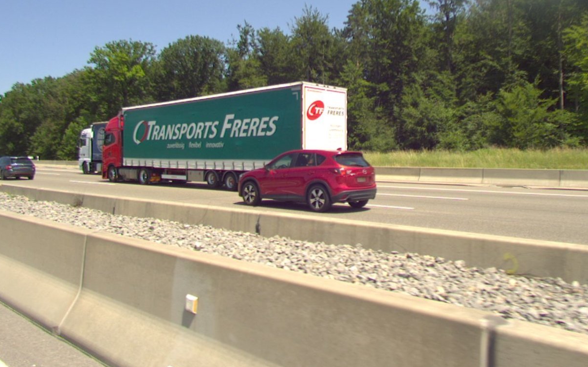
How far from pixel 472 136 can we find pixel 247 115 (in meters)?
40.6

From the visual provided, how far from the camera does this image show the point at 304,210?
44.2 feet

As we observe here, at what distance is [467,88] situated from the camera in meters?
64.4

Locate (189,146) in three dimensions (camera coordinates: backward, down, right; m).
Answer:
(-22.33, -1.66, -4.75)

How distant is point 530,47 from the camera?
189 feet

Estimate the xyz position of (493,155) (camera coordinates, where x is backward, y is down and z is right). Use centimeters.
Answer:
(-3703, -209, 1549)

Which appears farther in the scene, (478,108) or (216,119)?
(478,108)

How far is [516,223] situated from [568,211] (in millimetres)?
3022

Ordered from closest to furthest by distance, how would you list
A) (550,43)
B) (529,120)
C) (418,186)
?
(418,186)
(529,120)
(550,43)

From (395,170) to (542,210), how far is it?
4.80m

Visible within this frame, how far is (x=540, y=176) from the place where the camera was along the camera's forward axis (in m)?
21.5

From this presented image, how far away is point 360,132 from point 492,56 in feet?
201

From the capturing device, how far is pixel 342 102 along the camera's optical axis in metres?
16.0

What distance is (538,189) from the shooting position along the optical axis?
2084cm

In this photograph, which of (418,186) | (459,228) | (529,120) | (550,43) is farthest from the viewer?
(550,43)

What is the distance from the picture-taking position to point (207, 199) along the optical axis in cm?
1755

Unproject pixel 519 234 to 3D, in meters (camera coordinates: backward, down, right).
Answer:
(-8.91, 0.91, 4.18)

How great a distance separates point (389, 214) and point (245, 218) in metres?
3.60

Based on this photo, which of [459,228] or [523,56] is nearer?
[459,228]

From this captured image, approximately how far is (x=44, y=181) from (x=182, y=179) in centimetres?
1052

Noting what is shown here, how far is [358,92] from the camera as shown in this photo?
654 inches

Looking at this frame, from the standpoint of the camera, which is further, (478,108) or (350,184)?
(478,108)

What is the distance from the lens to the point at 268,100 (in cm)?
1850
